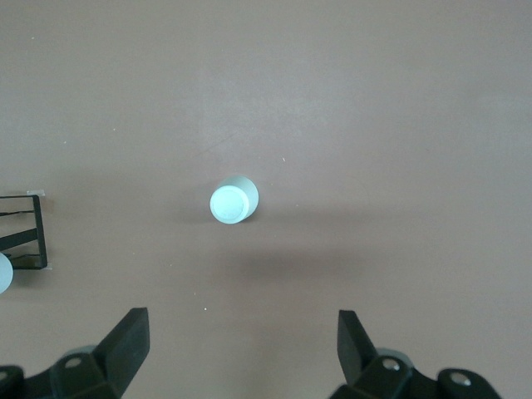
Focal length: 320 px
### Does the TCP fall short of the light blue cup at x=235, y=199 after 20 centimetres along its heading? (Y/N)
Y

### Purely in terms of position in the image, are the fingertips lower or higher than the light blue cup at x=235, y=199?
lower

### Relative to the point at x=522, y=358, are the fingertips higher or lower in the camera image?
higher

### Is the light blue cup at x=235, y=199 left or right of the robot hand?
left

